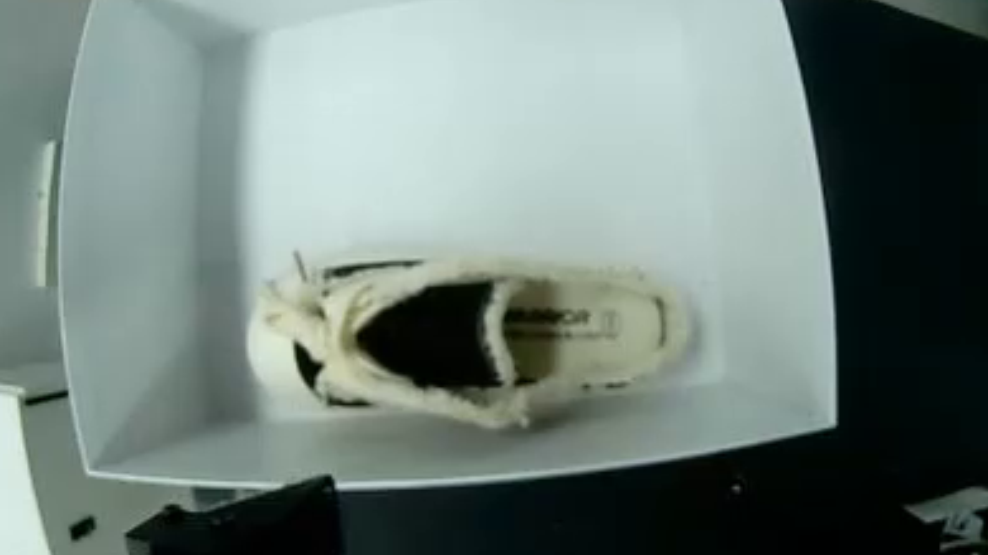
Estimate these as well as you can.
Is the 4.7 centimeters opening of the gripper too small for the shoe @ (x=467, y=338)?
yes
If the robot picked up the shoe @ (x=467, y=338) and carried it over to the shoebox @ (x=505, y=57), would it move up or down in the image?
up
